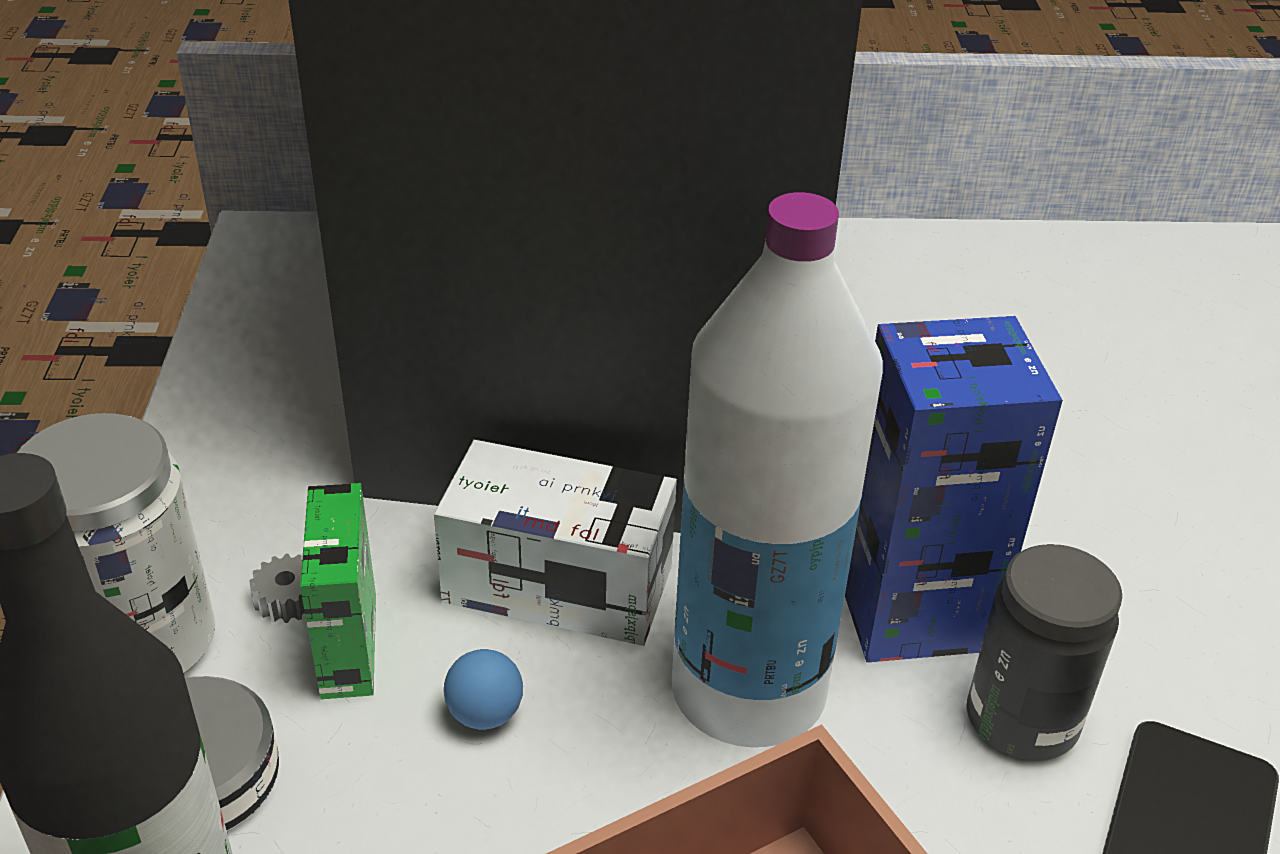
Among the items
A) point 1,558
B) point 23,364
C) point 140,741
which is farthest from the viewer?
point 23,364

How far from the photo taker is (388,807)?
0.752 meters

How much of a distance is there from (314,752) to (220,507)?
20.8cm

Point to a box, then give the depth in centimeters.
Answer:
[556, 541], 80.3 centimeters

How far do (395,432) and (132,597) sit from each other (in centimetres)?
19.6

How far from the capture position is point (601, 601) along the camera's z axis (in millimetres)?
824

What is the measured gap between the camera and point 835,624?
0.755m

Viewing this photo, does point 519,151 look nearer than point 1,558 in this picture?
No

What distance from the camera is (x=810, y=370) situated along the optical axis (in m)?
0.633

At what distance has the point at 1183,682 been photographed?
83.0cm

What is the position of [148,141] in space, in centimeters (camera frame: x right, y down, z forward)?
(-96.6, -56.1, 285.9)

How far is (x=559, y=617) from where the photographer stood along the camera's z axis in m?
0.842

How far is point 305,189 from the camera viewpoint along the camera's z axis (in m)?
1.172

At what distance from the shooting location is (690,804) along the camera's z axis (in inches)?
26.44

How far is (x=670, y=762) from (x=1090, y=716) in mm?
237

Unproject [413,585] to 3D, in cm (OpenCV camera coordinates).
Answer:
(-13.6, 9.5, 87.2)

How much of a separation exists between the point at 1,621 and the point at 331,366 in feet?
3.637

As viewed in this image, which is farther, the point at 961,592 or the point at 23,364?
the point at 23,364

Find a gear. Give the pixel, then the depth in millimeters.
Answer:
(278, 588), 845 millimeters
